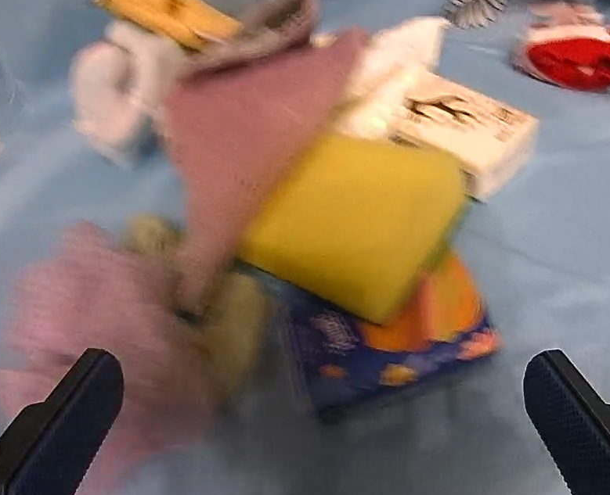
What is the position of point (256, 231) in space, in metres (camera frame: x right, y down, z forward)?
(-0.019, -0.006, 0.184)

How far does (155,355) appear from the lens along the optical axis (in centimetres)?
16.5

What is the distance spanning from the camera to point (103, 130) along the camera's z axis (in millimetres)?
273

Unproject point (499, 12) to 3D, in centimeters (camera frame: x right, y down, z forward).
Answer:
(14.1, -17.0, 30.0)

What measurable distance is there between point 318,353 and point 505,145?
0.127m

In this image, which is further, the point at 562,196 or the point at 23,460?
the point at 562,196

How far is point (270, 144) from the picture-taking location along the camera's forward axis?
0.569 feet

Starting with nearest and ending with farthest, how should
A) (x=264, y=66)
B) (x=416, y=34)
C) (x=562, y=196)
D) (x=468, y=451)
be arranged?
1. (x=468, y=451)
2. (x=264, y=66)
3. (x=562, y=196)
4. (x=416, y=34)

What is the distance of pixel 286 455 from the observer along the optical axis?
0.174 metres

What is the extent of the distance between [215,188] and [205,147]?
0.015 m

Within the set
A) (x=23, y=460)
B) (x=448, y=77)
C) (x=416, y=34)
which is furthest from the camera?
(x=448, y=77)

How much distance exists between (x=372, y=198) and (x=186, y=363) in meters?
0.091

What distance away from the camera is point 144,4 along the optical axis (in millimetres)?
255

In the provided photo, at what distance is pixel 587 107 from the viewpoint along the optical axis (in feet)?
0.753

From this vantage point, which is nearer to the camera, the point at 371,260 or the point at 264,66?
the point at 371,260

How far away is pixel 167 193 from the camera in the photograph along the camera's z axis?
0.280 metres

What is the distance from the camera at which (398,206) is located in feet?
0.531

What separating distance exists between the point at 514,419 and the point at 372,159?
113 millimetres

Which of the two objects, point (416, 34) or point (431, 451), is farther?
point (416, 34)

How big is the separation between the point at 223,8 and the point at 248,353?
27.1 centimetres

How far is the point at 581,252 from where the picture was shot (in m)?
0.189

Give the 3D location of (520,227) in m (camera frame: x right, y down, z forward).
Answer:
(0.098, -0.008, 0.205)

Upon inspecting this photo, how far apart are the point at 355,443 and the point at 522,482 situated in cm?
6.4
